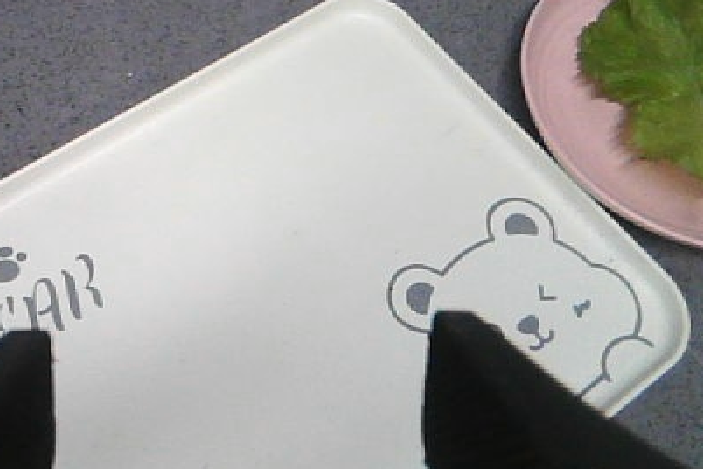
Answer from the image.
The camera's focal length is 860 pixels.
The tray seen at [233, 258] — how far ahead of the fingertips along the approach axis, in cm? 28.4 cm.
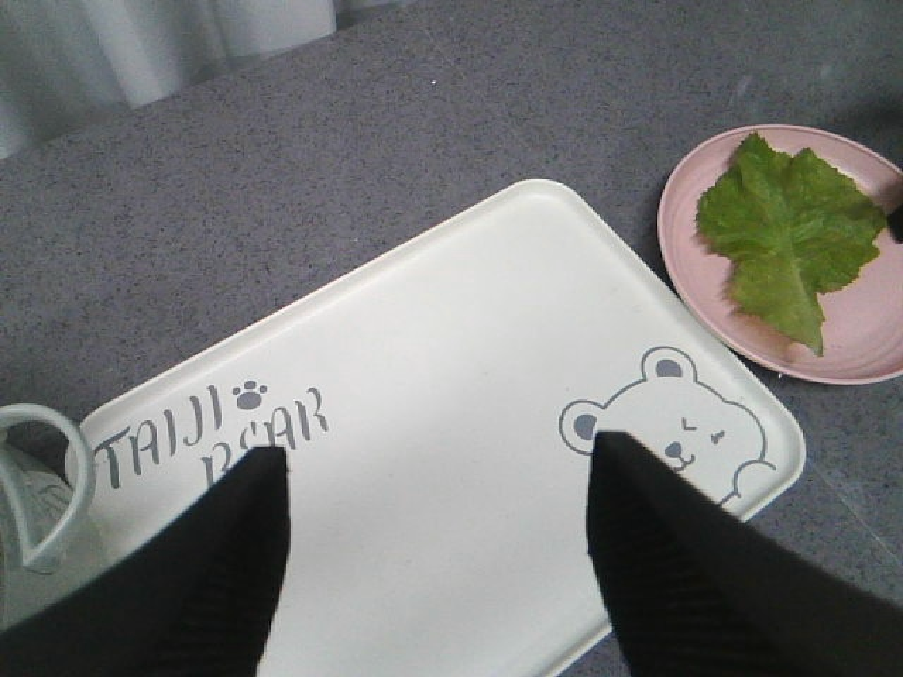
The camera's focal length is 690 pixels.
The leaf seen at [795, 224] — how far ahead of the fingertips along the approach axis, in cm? 36.1 cm.
